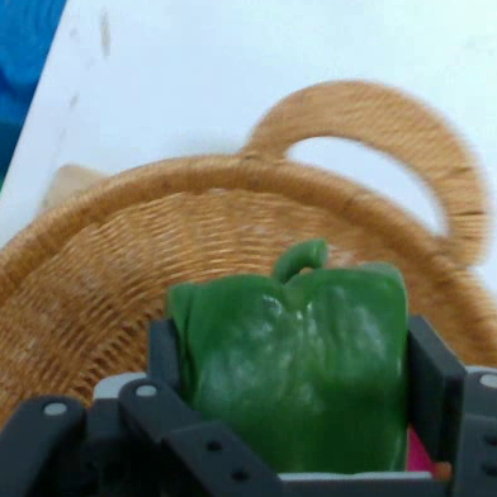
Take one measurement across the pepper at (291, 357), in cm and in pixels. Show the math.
True size ~ 5.0 cm
Endpoints: (181, 360), (406, 354)
Size in the image = sqrt((406 - 181)**2 + (360 - 354)**2) = 225 px
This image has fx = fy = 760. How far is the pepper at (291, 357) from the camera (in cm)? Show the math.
Distance = focal length * true size / size in the image = 760 * 5.0 / 225 = 16.9 cm
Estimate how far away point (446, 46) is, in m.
0.44
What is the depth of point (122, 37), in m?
0.48
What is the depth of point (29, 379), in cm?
40.1
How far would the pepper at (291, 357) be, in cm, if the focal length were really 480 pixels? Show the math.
Distance = focal length * true size / size in the image = 480 * 5.0 / 225 = 10.7 cm
